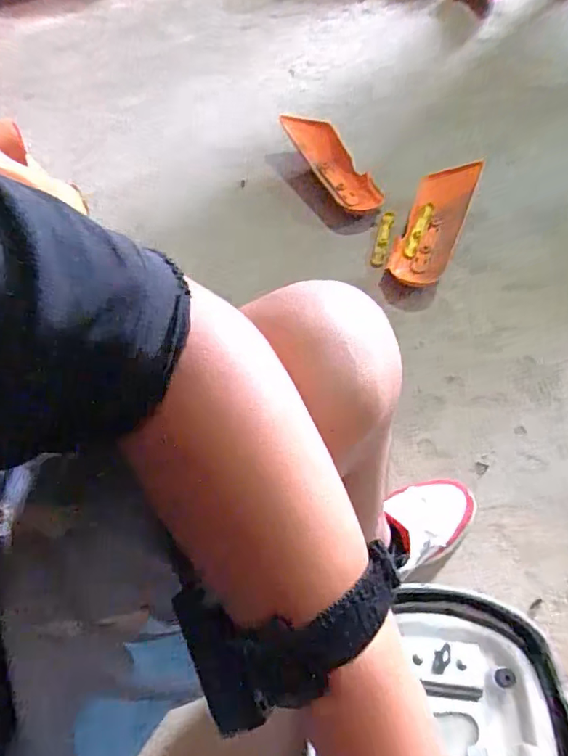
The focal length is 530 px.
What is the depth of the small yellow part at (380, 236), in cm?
107.9
